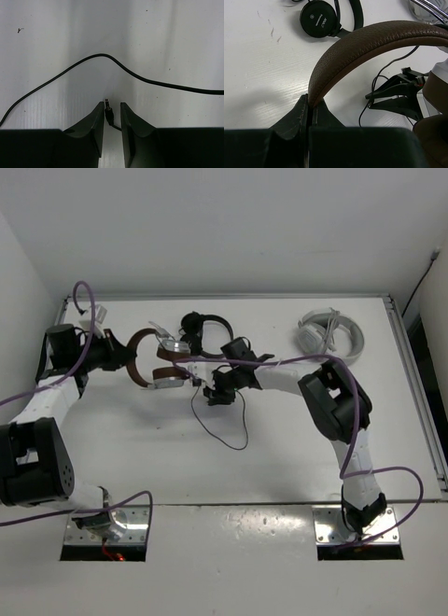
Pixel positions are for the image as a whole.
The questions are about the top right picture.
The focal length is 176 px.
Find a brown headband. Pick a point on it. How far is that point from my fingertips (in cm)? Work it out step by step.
Where the fingertips would meet: at (313, 99), depth: about 14.9 cm
Brown headband: at (373, 41), depth: about 9.9 cm
Ahead = object depth - fingertip depth = 9.9 - 14.9 = -5.0 cm
Right of the fingertips: about 3.6 cm
Down from the fingertips: about -3.9 cm
Straight-line distance = sqrt(ahead^2 + right^2 + down^2) = sqrt((-5.0)^2 + 3.6^2 + (-3.9)^2) = 7.3 cm
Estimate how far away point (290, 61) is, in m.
0.321
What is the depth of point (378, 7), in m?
0.470
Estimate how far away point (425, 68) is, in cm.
50.8
